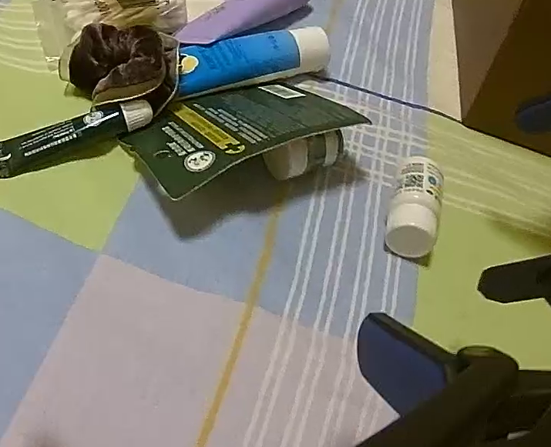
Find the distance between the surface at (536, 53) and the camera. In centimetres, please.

30.1 centimetres

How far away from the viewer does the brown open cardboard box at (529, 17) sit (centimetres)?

28.5 centimetres

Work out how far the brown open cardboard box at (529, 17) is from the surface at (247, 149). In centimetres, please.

17.8 centimetres

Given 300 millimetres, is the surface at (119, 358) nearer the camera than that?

Yep

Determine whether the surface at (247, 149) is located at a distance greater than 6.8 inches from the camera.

Yep

